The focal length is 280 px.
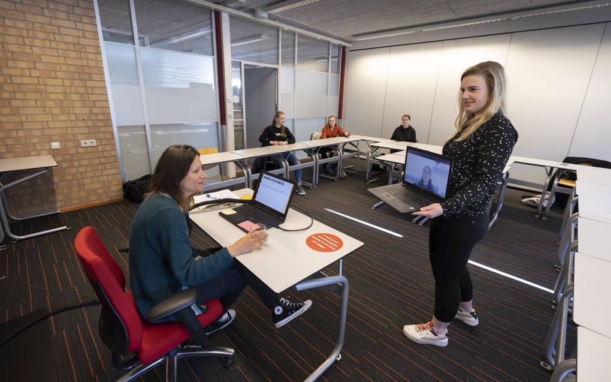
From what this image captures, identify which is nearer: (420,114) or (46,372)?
(46,372)

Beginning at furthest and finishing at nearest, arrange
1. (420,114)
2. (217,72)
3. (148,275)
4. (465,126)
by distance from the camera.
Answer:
(420,114) → (217,72) → (465,126) → (148,275)

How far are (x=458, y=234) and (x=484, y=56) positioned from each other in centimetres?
567

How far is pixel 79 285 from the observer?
226 cm

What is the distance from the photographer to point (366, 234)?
3.26 meters

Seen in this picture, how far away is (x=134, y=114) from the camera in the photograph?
4.04 m

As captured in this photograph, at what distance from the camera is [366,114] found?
7410 mm

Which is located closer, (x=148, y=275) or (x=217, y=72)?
(x=148, y=275)

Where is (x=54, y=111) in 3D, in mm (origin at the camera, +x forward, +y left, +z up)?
(3336, 2988, 947)

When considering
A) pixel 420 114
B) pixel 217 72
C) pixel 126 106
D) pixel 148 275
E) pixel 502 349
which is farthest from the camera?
pixel 420 114

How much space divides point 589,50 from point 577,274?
546 cm

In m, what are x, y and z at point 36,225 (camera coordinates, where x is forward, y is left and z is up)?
(3.25, 3.11, -0.40)

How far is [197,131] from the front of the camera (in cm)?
489

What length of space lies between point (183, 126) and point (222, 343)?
3.87 metres

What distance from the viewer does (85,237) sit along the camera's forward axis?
1.12 meters

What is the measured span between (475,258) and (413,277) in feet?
2.87

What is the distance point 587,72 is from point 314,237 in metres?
5.88

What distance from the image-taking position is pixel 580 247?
138 centimetres

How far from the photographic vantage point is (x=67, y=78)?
3355 millimetres

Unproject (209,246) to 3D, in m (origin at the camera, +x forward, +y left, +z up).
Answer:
(2.92, 1.00, -0.58)

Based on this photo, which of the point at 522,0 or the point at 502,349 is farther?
the point at 522,0

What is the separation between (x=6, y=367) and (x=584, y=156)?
7.03m

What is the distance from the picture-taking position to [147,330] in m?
1.21
